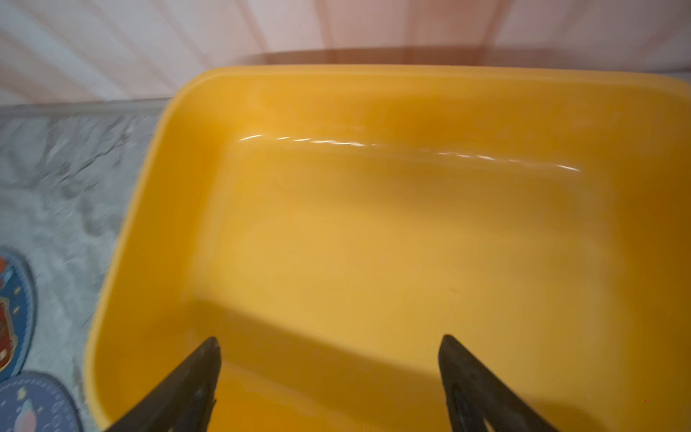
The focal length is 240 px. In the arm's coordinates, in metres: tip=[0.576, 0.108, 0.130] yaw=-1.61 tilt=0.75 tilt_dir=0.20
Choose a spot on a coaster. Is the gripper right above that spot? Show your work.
Coaster: pixel (46, 405)
Spot straight below the gripper: (363, 316)
Offset right in the image ≈ -0.333 m
Offset up in the image ≈ -0.094 m
Image right, in the arm's axes = (cos(yaw), sin(yaw)) = (cos(-1.61), sin(-1.61)) = (-0.039, -0.999)
Image up, in the arm's axes = (-sin(yaw), cos(yaw)) = (0.999, -0.039)
Move = offset right * image right + offset up * image up = -0.333 * (-0.039, -0.999) + (-0.094) * (0.999, -0.039) = (-0.081, 0.336) m
Goal = tip + move = (0.576, 0.108) + (-0.081, 0.336) = (0.495, 0.444) m
Length of the move = sqrt((-0.081)^2 + 0.336^2) = 0.346 m
Lined up (within 0.02 m)? 0.346 >= 0.02, so no
